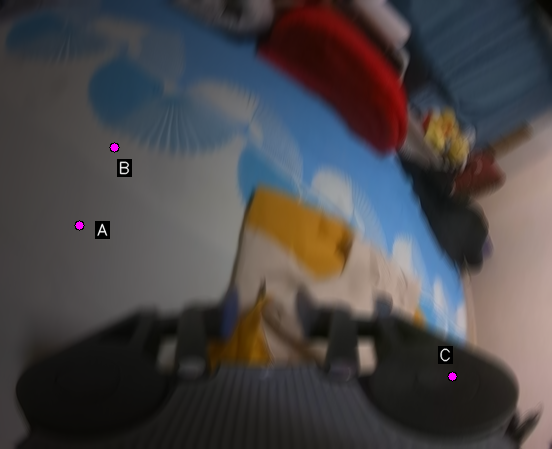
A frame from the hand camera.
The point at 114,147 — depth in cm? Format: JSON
{"result_cm": 28}

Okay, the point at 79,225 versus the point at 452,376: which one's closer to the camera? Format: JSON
{"result": "point at 452,376"}

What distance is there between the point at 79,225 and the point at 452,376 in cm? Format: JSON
{"result_cm": 31}

